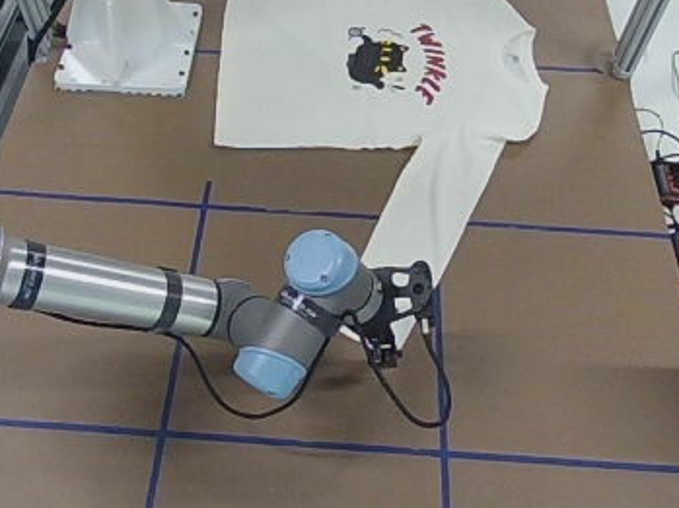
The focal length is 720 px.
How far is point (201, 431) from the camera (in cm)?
102.7
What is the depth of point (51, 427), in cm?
102.9
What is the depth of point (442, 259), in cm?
119.5
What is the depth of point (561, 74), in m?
1.450
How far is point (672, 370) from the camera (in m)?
1.081
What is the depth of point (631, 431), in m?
1.027
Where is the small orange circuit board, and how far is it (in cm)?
(670, 174), 138.7 cm
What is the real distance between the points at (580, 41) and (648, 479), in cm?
91.2
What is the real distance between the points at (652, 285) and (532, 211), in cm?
22.6
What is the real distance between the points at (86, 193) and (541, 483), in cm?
86.8
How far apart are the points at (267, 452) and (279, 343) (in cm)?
27.2
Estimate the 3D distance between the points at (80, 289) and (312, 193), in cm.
55.4
